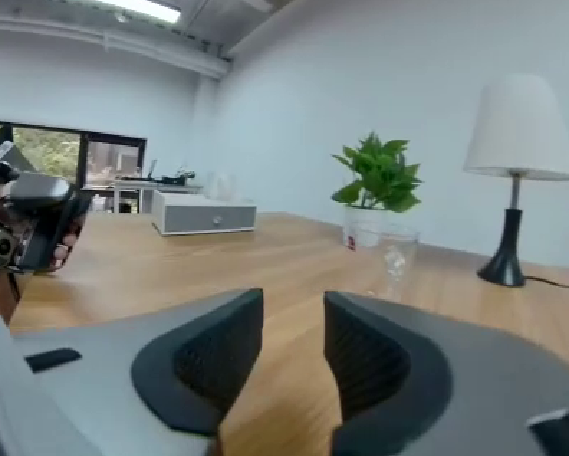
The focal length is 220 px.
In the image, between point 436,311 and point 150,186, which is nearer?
point 436,311

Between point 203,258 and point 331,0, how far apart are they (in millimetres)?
2055

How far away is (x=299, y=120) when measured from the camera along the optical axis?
1.566 m

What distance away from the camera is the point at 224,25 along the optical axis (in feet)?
6.904

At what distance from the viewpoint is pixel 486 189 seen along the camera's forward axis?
2.460 ft

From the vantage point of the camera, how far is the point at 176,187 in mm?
2316

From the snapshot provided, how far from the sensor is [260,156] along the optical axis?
1984mm

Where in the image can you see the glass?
(397,252)

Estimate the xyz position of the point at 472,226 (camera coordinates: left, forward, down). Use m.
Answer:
(-0.860, 0.822, 0.027)

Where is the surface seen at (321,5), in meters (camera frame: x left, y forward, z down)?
(-0.308, 1.209, -1.822)

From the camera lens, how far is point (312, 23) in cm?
131.5

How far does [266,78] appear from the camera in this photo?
1.842 m

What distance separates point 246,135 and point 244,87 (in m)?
0.646

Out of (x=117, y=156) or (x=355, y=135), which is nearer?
(x=355, y=135)

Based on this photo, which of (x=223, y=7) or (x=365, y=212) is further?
(x=223, y=7)

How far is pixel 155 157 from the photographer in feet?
9.832

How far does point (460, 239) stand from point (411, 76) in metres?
0.885

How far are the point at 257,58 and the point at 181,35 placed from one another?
1.653 m
